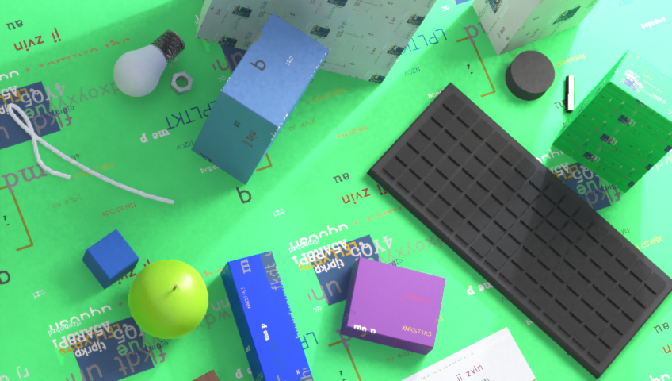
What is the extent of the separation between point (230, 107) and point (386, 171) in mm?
219

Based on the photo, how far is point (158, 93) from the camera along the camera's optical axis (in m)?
2.352

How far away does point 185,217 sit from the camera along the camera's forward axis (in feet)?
7.604

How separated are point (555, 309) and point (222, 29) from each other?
42.3 cm

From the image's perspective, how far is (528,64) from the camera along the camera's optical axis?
2.425 metres

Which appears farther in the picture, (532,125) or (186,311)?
(532,125)

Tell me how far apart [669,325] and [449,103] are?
0.308 meters

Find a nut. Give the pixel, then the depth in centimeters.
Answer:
[183, 78], 235.7 centimeters

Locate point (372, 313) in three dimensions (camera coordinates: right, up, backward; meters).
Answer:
(0.034, -0.116, -2.298)

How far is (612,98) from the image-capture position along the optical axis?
89.88 inches

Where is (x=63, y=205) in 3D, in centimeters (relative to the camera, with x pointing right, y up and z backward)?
(-25.9, -1.5, -229.4)

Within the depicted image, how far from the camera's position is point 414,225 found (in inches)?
93.19

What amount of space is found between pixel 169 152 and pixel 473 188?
0.300m

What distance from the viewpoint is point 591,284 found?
237.3 centimetres

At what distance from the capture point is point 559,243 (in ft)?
7.796

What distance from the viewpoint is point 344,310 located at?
2.322 m

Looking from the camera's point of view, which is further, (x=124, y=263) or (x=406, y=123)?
(x=406, y=123)

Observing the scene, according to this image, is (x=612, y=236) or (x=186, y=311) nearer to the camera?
(x=186, y=311)

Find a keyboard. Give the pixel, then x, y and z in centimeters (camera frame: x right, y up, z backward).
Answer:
[522, 229], at (18.3, -3.8, -237.2)
